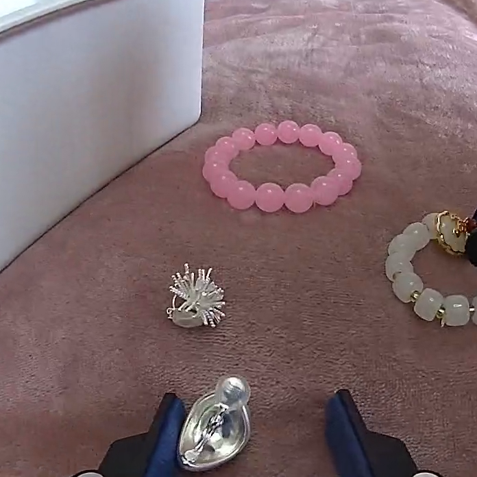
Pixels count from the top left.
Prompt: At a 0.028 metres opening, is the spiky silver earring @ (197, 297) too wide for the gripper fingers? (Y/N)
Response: N

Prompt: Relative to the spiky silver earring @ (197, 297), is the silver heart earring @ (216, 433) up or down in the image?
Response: down

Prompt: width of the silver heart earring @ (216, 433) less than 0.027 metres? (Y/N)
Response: Y

